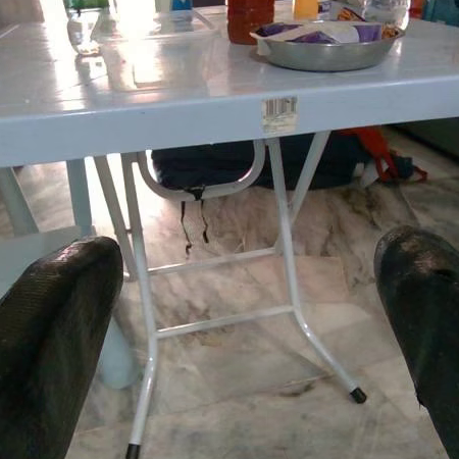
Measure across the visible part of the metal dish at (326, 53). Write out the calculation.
True size: about 12.5 cm
Edges: (267, 58), (389, 48)
Apparent size = sqrt((389 - 267)^2 + (58 - 48)^2) = 122 px
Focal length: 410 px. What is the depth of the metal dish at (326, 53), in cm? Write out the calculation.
Distance from the camera = focal length * true size / apparent size = 410 * 12.5 / 122 = 42.0 cm
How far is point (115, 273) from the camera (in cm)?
9.8
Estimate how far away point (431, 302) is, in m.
0.075
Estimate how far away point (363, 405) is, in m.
0.910
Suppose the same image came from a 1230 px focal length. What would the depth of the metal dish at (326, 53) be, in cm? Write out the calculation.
Distance from the camera = focal length * true size / apparent size = 1230 * 12.5 / 122 = 126.0 cm
